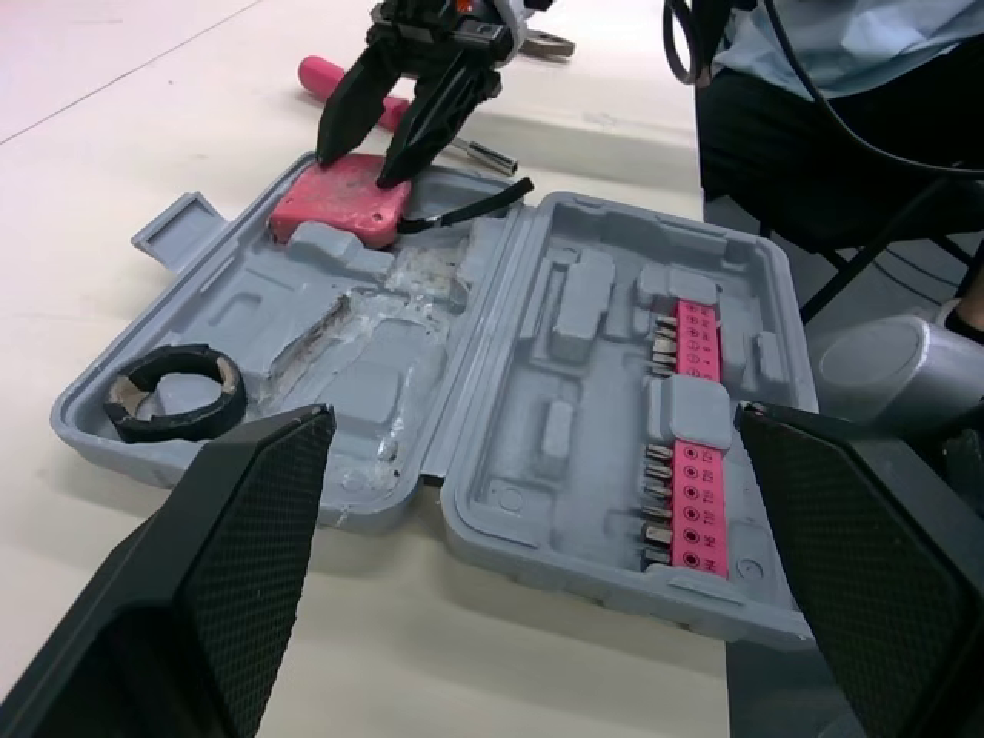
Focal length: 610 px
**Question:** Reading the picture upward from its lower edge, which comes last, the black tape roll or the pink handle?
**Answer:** the pink handle

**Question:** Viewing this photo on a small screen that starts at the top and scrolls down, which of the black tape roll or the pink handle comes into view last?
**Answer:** the black tape roll

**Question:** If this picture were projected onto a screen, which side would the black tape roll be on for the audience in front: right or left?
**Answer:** left

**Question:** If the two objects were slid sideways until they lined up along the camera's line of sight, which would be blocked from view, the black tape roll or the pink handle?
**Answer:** the pink handle

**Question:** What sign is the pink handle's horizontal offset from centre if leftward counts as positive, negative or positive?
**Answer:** positive

